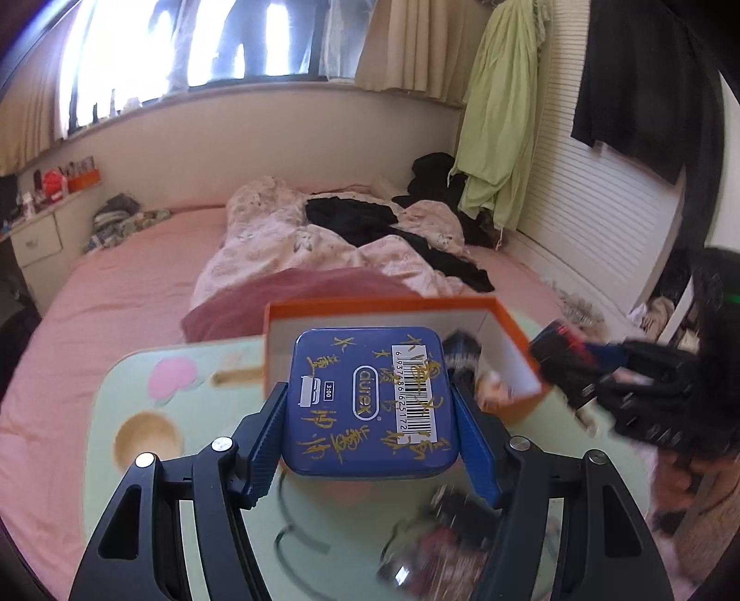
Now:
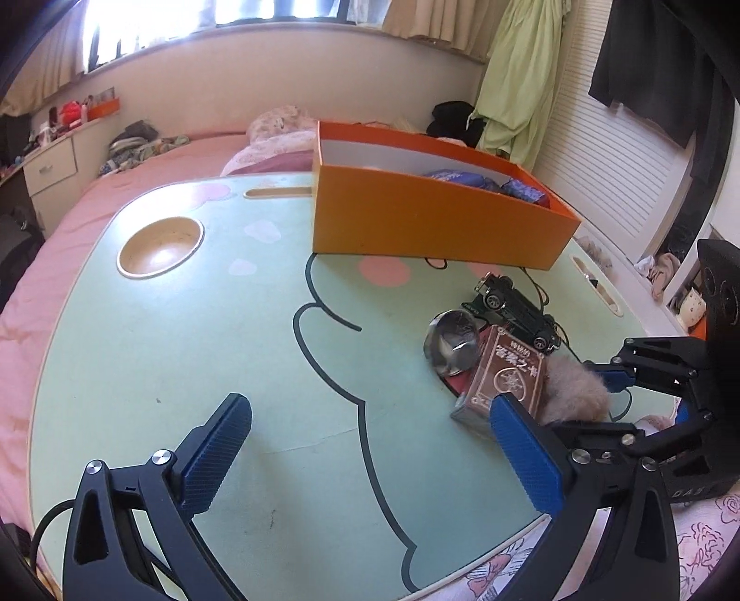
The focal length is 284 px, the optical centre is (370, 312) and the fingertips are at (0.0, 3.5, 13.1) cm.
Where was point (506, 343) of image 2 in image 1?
[453, 563]
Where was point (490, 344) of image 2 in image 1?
[438, 569]
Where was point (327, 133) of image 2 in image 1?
[276, 313]
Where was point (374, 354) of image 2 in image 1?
[341, 571]
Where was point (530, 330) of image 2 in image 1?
[477, 539]
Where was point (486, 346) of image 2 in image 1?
[435, 571]
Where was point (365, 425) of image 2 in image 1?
out of view
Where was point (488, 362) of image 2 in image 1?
[436, 590]
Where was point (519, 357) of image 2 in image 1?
[464, 570]
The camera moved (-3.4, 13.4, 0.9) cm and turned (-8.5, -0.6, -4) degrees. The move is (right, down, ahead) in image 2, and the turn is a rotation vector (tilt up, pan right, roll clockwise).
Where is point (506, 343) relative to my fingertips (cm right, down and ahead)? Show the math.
In image 1: (453, 563)
Lens distortion: too large to triangulate
Depth ~ 15.8 cm
Right of the camera ~ 8.3 cm
Down from the camera ~ 1.9 cm
Offset = (right, down, depth) - fingertips = (8.3, 1.9, 15.8) - (0.0, 3.5, 13.1) = (8.3, -1.6, 2.7) cm
Between the fingers? no
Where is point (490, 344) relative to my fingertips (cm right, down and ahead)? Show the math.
In image 1: (438, 569)
Lens distortion: too large to triangulate
Depth ~ 15.6 cm
Right of the camera ~ 7.1 cm
Down from the camera ~ 1.9 cm
Offset = (right, down, depth) - fingertips = (7.1, 1.9, 15.6) - (0.0, 3.5, 13.1) = (7.1, -1.6, 2.5) cm
Between the fingers? no
